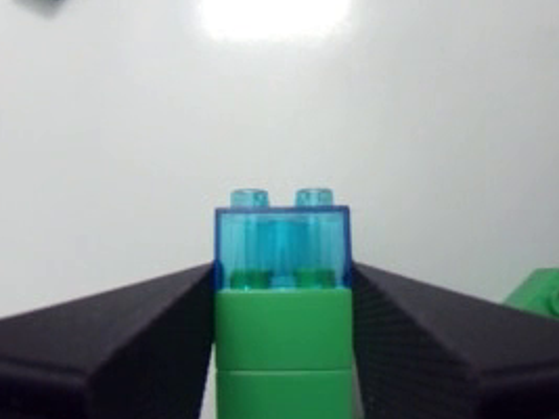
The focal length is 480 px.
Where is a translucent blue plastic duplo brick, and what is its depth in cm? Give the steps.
Pixel: (281, 246)
Edges: (216, 238), (348, 238)
Size in the image = 348 - 216 = 132 px
Real size ≈ 3.0 cm
Distance from the camera = focal length * real size / size in the image = 480 * 3.0 / 132 = 10.9 cm
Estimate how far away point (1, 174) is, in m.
0.17
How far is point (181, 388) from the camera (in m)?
0.07
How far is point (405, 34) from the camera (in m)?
0.17
